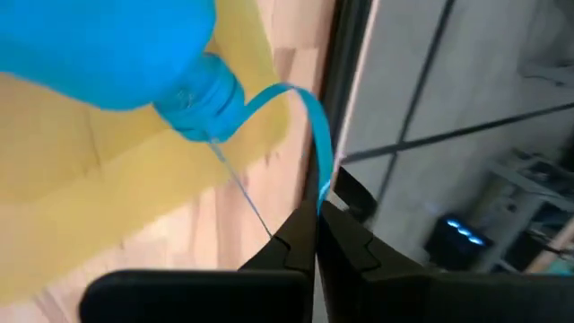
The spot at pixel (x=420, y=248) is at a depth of three hundred twenty-six centimetres.
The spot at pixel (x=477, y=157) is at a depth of two hundred seventy-five centimetres.
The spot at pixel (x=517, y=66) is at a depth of two hundred twenty-four centimetres.
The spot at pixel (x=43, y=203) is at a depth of nineteen centimetres.
